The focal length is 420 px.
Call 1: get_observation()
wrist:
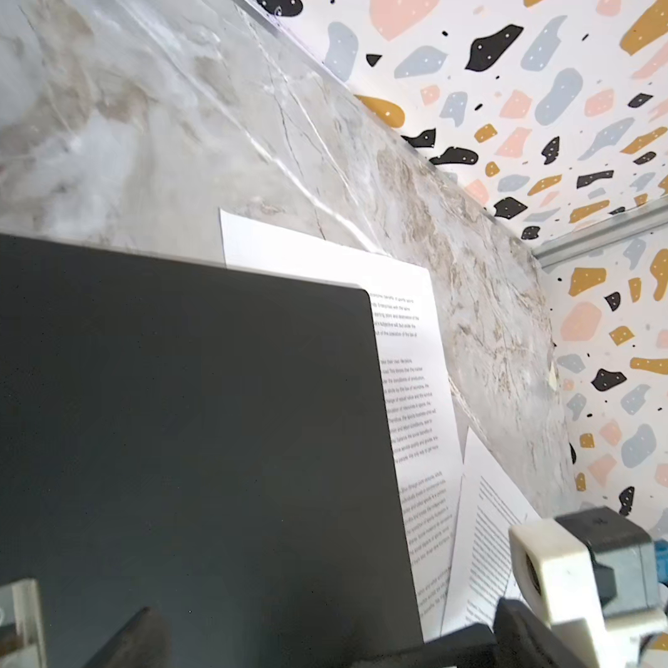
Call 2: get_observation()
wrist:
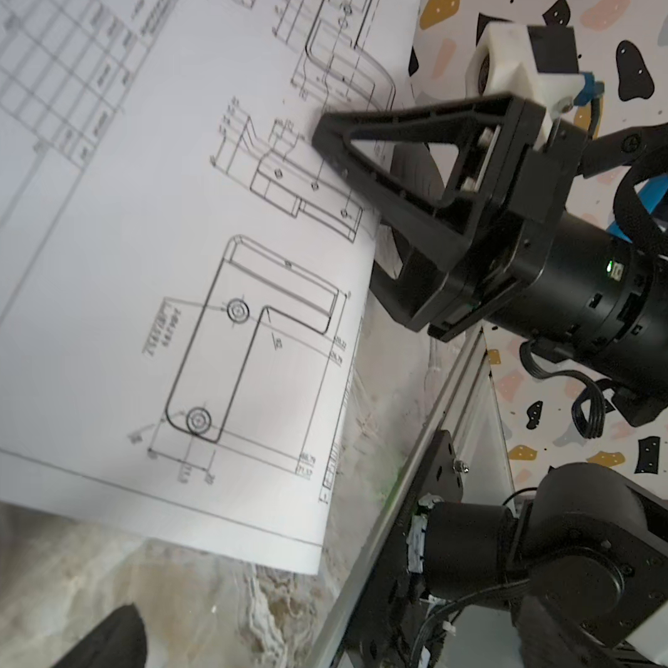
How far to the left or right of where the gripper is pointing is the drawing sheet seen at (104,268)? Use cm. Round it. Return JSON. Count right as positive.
{"right_cm": -7}
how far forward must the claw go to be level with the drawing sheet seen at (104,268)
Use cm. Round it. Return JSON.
{"result_cm": 7}
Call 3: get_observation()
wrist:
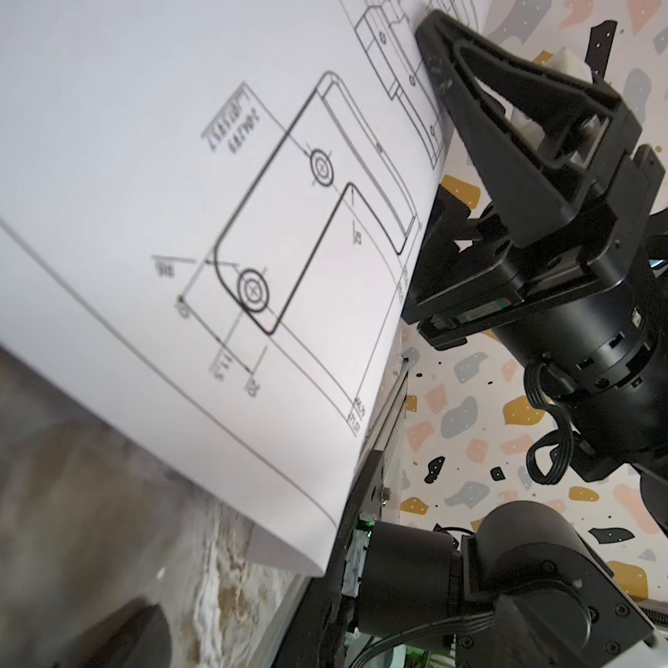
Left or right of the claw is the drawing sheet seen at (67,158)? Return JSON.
{"result": "left"}
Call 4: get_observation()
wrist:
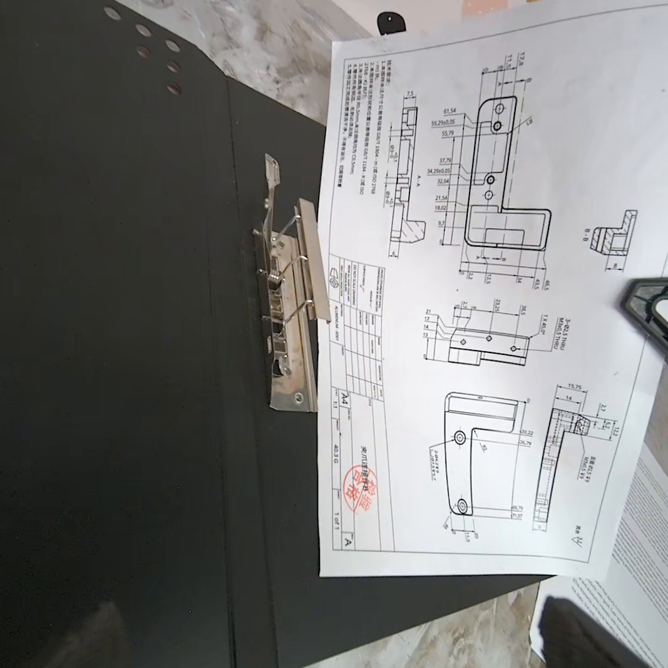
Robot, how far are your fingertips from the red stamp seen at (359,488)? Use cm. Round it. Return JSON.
{"result_cm": 12}
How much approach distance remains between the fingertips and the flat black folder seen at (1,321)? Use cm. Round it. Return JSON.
{"result_cm": 8}
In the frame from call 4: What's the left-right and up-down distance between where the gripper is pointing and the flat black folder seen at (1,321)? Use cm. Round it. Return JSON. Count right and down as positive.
{"right_cm": -11, "down_cm": -4}
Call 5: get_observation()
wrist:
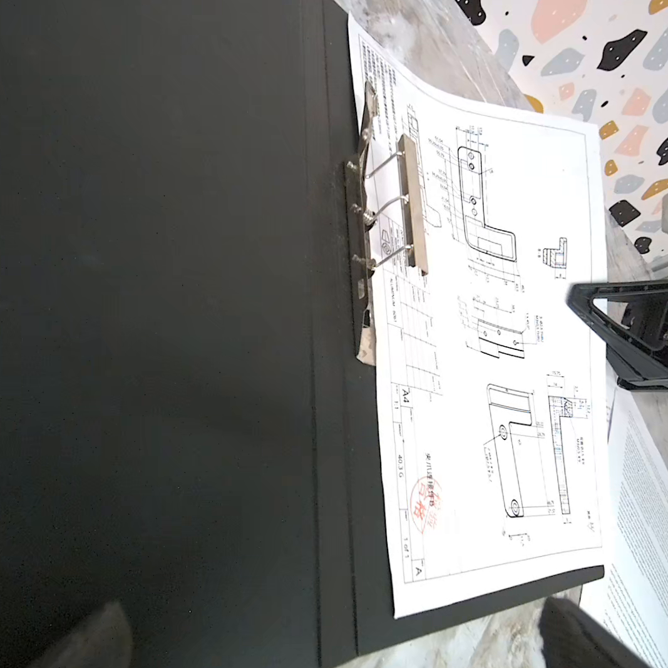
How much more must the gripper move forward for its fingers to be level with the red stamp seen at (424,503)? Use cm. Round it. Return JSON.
{"result_cm": 8}
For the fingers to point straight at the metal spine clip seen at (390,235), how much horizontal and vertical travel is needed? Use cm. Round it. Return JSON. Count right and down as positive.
{"right_cm": 3, "down_cm": -6}
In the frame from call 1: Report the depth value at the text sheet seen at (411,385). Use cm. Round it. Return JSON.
{"result_cm": 31}
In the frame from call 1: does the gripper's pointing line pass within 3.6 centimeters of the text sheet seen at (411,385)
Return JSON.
{"result": false}
